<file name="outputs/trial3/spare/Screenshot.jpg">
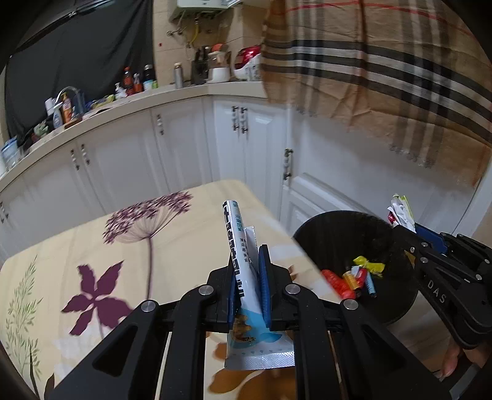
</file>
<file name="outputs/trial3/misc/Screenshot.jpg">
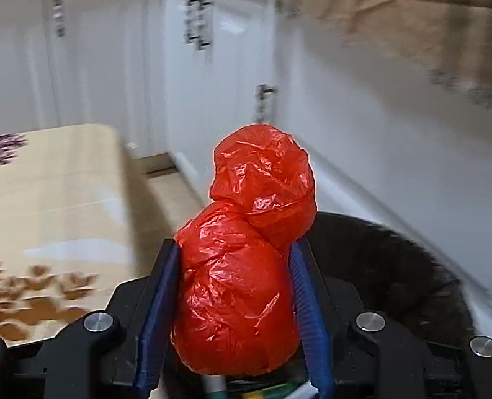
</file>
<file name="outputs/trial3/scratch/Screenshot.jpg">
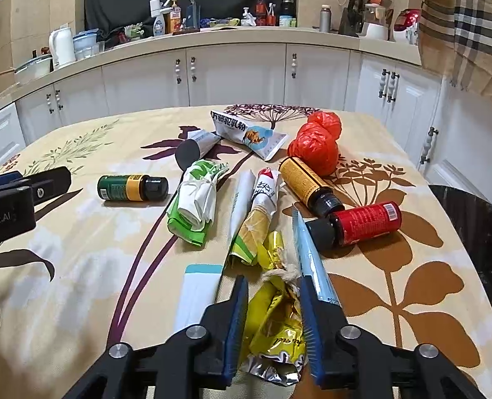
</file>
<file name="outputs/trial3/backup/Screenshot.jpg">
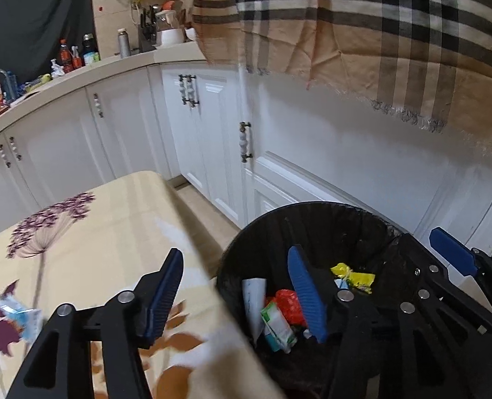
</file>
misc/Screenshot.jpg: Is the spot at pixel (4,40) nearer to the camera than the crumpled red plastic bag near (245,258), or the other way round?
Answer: the crumpled red plastic bag near (245,258)
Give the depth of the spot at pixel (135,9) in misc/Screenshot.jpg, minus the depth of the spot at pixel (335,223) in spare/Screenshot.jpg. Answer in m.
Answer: 0.598m
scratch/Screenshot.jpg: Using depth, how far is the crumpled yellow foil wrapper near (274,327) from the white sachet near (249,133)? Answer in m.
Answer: 0.213m
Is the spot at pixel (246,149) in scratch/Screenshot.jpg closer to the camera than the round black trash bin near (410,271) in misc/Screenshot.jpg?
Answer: yes
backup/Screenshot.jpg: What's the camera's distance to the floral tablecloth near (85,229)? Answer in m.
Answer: 0.211m
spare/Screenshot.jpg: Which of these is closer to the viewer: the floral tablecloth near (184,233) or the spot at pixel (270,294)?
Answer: the spot at pixel (270,294)
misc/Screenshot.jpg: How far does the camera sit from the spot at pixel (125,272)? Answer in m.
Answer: 0.224m
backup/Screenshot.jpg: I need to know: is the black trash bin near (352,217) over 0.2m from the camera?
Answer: yes
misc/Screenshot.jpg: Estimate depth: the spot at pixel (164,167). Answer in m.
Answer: 1.371m
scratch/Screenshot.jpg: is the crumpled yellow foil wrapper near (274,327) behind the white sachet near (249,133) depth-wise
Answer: no
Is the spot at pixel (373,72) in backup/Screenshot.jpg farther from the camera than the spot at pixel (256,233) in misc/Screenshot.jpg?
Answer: yes
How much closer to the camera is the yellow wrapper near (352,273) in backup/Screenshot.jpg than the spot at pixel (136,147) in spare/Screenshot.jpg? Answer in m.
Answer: 0.498m
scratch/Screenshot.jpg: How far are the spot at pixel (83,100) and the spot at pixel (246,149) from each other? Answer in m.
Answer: 1.244m
